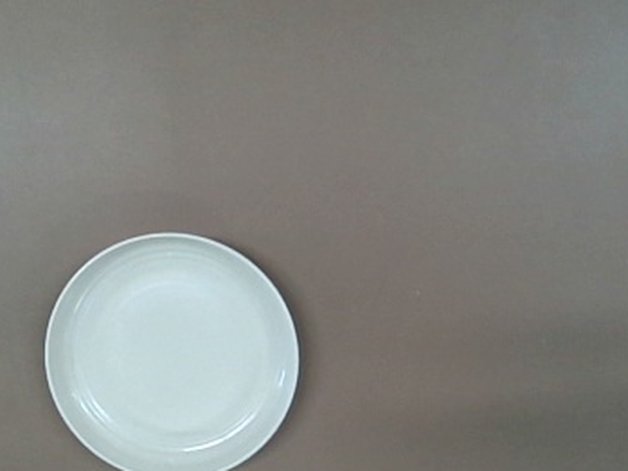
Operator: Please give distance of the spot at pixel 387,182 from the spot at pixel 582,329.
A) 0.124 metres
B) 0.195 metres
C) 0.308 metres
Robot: B)
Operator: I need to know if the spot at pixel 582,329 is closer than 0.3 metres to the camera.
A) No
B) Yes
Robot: A)
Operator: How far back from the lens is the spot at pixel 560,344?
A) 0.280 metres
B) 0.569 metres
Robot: B)
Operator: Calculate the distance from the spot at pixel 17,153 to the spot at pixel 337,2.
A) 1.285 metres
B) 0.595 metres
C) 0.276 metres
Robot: C)
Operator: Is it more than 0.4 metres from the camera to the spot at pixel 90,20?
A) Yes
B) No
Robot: A)
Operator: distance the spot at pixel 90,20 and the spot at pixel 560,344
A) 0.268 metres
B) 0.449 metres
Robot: B)
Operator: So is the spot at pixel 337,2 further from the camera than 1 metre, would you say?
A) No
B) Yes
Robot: A)
